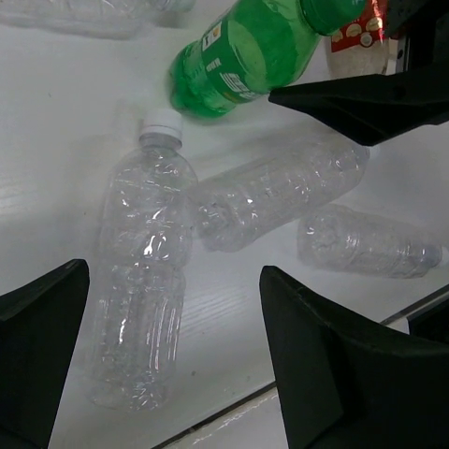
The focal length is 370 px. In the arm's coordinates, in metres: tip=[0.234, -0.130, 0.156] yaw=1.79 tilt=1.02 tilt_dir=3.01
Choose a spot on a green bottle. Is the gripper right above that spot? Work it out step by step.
Green bottle: at (258, 47)
Going straight down, the gripper lands at: (85, 258)
Error right in the picture ≈ 0.070 m
Error up in the picture ≈ 0.126 m
Picture right, in the arm's axes = (cos(yaw), sin(yaw)) = (cos(1.79), sin(1.79)) = (-0.217, 0.976)
Picture up, in the arm's axes = (-sin(yaw), cos(yaw)) = (-0.976, -0.217)
Move = error right × picture right + error up × picture up = 0.070 × (-0.217, 0.976) + 0.126 × (-0.976, -0.217) = (-0.138, 0.041) m
Goal = tip + move = (0.234, -0.130) + (-0.138, 0.041) = (0.096, -0.089) m
Distance to move = √((-0.138)² + 0.041²) = 0.144 m
Lined up (within 0.02 m)? 0.144 ≥ 0.02, so no
